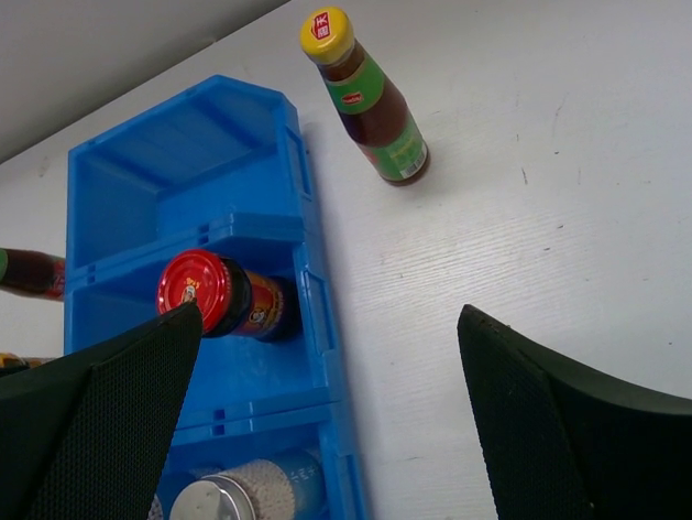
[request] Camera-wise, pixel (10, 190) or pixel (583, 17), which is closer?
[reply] Looks like pixel (583, 17).
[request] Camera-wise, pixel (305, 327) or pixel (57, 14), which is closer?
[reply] Looks like pixel (305, 327).
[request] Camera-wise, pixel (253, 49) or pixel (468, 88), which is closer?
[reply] Looks like pixel (468, 88).
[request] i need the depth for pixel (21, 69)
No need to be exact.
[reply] 593 mm.
